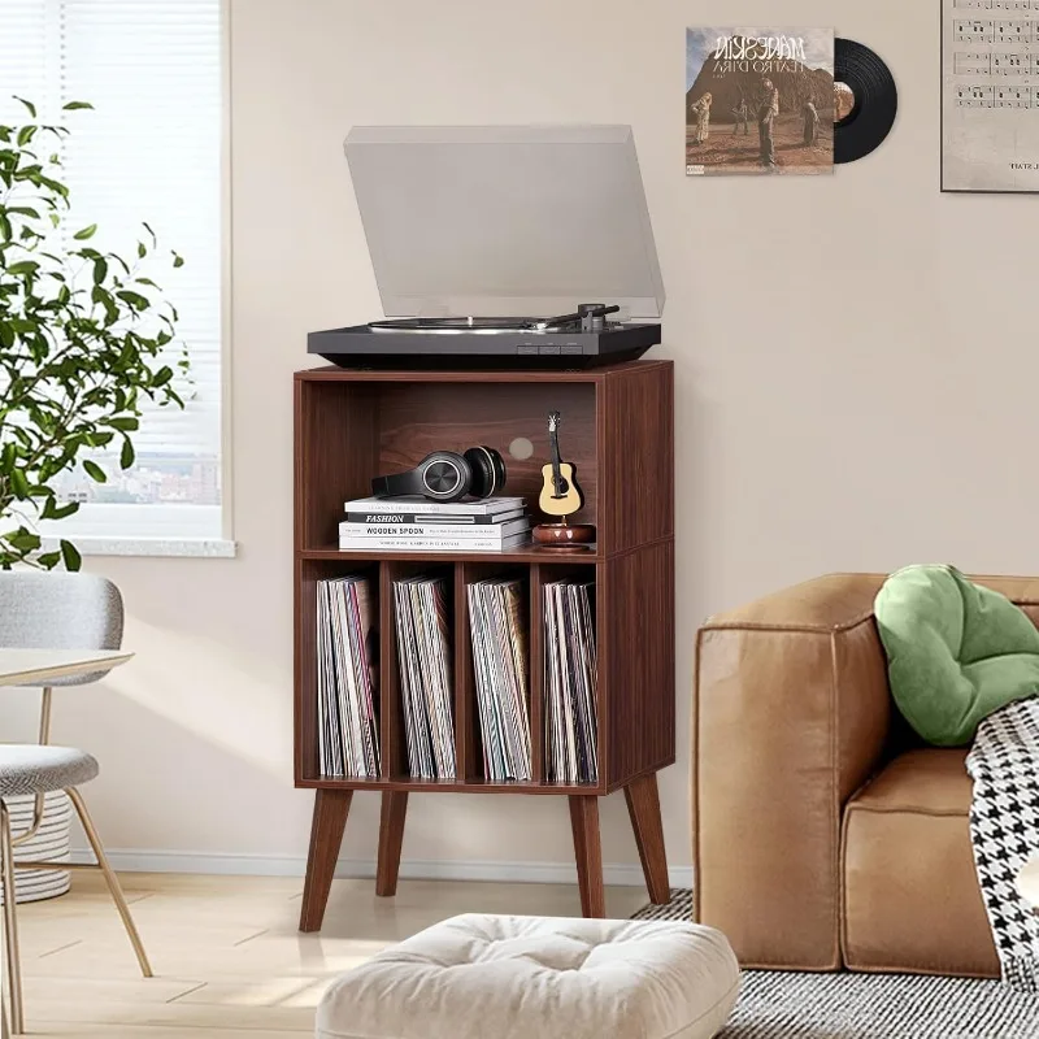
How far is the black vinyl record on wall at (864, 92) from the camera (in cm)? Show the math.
Edges: (846, 39), (846, 163)
Real size ≈ 26.5 cm
Apparent size = 163 − 39 = 124 px
Focal length ≈ 3140 px
Distance from the camera = focal length × real size / apparent size = 3140 × 26.5 / 124 = 671.0 cm
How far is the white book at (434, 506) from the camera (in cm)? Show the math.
Edges: (343, 507), (525, 505)
Real size ≈ 36.3 cm
Apparent size = √((525 − 343)² + (507 − 505)²) = 182 px
Distance from the camera = focal length × real size / apparent size = 3140 × 36.3 / 182 = 626.3 cm
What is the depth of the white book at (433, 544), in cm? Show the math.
Edges: (338, 546), (527, 542)
Real size ≈ 37.6 cm
Apparent size = √((527 − 338)² + (546 − 542)²) = 189 px
Distance from the camera = focal length × real size / apparent size = 3140 × 37.6 / 189 = 624.7 cm
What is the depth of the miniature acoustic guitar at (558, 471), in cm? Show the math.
Edges: (558, 412), (547, 515)
Real size ≈ 21.2 cm
Apparent size = √((558 − 547)² + (515 − 412)²) = 104 px
Distance from the camera = focal length × real size / apparent size = 3140 × 21.2 / 104 = 640.1 cm
